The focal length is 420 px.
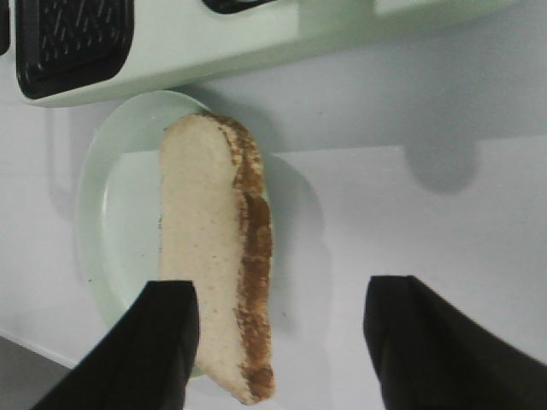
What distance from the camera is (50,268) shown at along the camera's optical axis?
40.5 centimetres

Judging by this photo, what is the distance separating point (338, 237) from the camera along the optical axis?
8.71 inches

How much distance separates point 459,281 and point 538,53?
100 millimetres

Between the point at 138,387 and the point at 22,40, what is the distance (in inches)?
12.42

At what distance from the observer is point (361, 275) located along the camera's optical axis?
215 millimetres

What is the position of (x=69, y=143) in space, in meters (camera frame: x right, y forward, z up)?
(-0.182, 0.383, 0.046)

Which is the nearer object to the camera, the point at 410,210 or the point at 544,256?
the point at 544,256

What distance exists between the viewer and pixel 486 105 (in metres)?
0.18

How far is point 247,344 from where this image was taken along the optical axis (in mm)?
198

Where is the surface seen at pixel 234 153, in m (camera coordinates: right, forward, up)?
(-0.017, 0.197, 0.020)

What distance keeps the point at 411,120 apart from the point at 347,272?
0.269ft

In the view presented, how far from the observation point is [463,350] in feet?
0.25

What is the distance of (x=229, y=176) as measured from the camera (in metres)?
0.20

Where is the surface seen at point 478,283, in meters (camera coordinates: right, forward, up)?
(0.089, 0.183, -0.038)

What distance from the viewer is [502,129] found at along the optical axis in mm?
178

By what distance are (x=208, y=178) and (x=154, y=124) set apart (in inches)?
4.00

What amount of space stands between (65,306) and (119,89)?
0.24 m

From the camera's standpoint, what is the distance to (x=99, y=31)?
252 mm

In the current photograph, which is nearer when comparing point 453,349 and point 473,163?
point 453,349

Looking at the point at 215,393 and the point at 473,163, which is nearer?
the point at 473,163

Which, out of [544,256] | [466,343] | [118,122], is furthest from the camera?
[118,122]

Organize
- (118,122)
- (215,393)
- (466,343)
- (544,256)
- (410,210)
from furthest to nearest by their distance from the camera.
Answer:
1. (118,122)
2. (215,393)
3. (410,210)
4. (544,256)
5. (466,343)

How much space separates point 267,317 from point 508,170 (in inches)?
4.94
